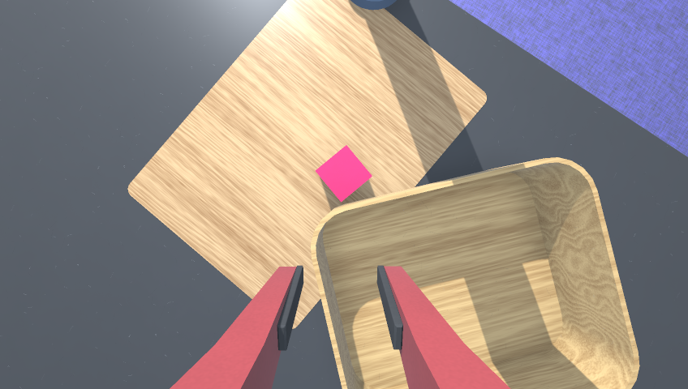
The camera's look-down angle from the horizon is 89°.
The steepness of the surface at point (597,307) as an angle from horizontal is 90°.
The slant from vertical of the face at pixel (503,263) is 90°.
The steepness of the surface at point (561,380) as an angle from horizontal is 90°.
